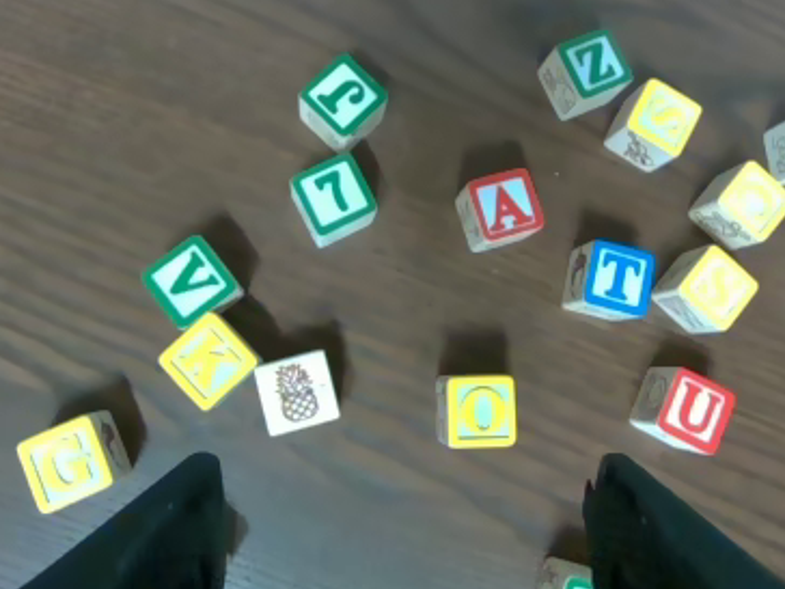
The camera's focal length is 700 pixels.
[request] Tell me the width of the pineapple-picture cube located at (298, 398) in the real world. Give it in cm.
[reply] approximately 3.0 cm
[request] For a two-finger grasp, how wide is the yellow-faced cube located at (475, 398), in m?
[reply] approximately 0.033 m
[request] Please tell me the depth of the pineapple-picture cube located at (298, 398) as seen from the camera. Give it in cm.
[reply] approximately 29.3 cm
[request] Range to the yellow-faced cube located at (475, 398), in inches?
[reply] approximately 11.9 in
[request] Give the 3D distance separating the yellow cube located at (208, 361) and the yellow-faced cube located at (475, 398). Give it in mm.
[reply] approximately 114 mm
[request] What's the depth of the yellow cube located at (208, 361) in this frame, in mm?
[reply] approximately 292 mm
